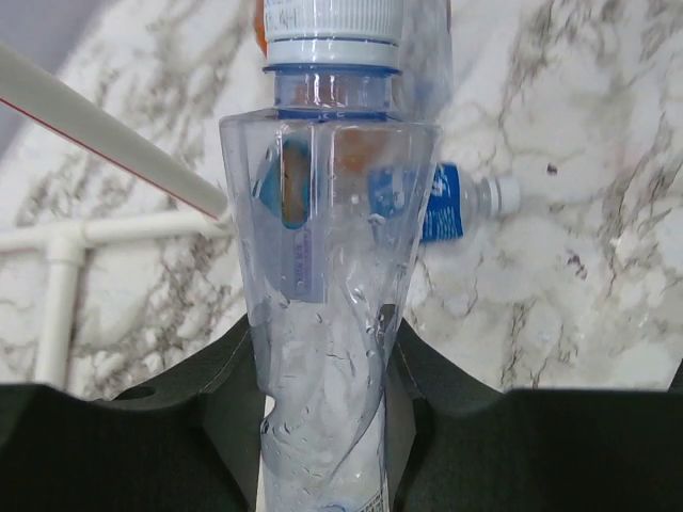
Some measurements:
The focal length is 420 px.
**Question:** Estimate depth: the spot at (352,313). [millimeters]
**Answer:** around 102 mm

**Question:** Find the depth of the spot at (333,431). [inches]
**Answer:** around 4.5 in

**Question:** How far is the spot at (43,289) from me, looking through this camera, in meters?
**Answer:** around 0.451 m

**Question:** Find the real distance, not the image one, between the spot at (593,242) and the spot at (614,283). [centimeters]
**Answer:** around 3.5 cm

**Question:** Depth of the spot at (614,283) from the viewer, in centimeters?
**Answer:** around 32.2 cm

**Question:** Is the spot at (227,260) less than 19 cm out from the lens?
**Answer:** nope

